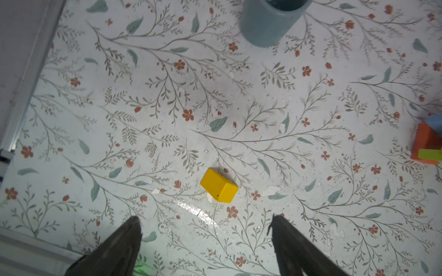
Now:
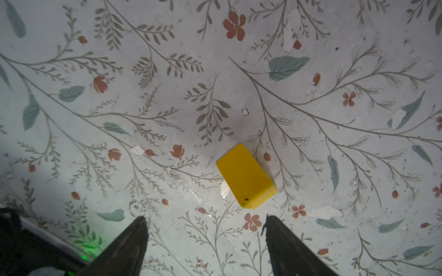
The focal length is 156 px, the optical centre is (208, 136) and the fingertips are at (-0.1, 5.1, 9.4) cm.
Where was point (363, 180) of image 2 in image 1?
[282, 165]
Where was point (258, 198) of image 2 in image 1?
[223, 192]
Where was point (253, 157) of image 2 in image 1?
[218, 173]
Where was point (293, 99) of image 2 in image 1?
[227, 137]
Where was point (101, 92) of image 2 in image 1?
[131, 167]
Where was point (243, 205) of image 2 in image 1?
[217, 199]
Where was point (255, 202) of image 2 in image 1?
[223, 196]
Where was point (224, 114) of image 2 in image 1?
[196, 156]
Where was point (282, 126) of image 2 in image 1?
[227, 152]
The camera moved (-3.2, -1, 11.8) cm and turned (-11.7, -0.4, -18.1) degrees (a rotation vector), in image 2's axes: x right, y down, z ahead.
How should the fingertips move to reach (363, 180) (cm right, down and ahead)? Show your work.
Same point in image 1: (282, 165)
Lens distortion: small
With the camera's turn undone = (282, 165) rotated by (11.7, 0.4, 18.1) degrees = (274, 154)
Parallax in x = 274 - 363 = -89 px
Pixels from centre = 274 - 208 = 66 px
Depth = (focal length * move right - pixels from centre * move ahead) / parallax = (156 * (-3.2) - 66 * 11.8) / (-89) = (-499.2 - 778.8) / (-89) = -1278 / (-89) = 14.4 cm
Right of the camera ≈ 14.5 cm
Down from the camera ≈ 3.9 cm
From the fingertips = (right, down, depth) - fingertips = (14.5, 3.9, 14.4) - (-0.1, 5.1, 9.4) = (14.6, -1.2, 5.0) cm
Between the fingers? no
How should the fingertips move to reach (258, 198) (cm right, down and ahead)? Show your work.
Same point in image 1: (223, 192)
Lens distortion: small
With the camera's turn undone = (223, 192) rotated by (11.7, 0.4, 18.1) degrees = (211, 160)
Parallax in x = 211 - 258 = -47 px
Pixels from centre = 211 - 208 = 3 px
Depth = (focal length * move right - pixels from centre * move ahead) / parallax = (156 * (-3.2) - 3 * 11.8) / (-47) = (-499.2 - 35.4) / (-47) = -534.6 / (-47) = 11.4 cm
Right of the camera ≈ 3.7 cm
Down from the camera ≈ 4.3 cm
From the fingertips = (right, down, depth) - fingertips = (3.7, 4.3, 11.4) - (-0.1, 5.1, 9.4) = (3.8, -0.8, 2.0) cm
Between the fingers? no
